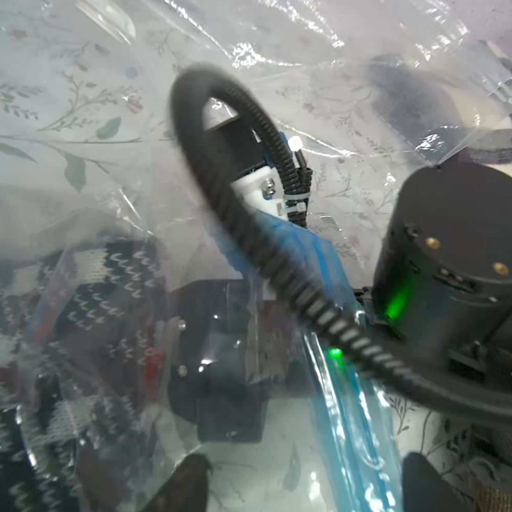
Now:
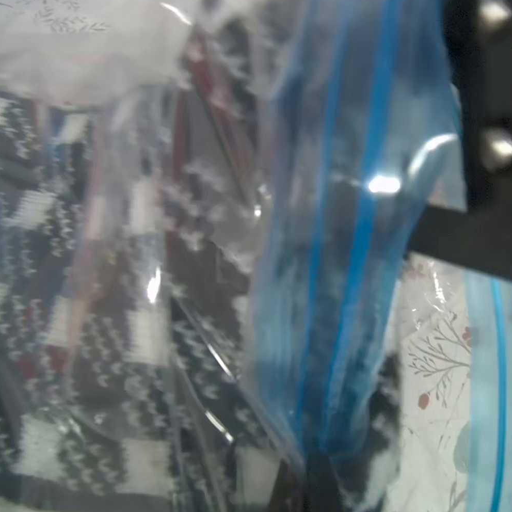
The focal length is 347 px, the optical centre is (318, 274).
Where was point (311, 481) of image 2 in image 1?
on the gripper
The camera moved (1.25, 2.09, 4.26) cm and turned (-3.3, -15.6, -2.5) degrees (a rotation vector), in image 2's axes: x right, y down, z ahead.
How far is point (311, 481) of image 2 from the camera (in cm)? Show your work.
Match in image 1: it moves with the camera, so can't triangulate
Depth by eye ~ 8.0 cm
